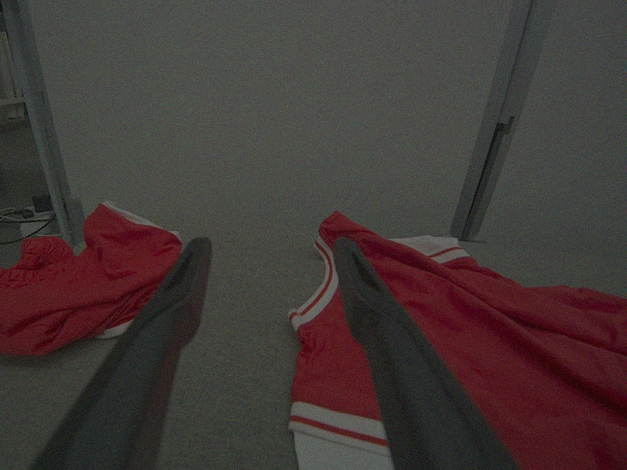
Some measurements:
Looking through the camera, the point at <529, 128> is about 650 millimetres away.
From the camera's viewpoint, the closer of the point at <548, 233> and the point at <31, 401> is the point at <31, 401>.
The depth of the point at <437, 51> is 600 millimetres.
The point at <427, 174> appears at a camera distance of 704 millimetres.
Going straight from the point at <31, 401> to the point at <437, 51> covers 738 millimetres.
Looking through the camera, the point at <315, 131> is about 682 millimetres away.
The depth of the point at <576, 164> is 672 millimetres.
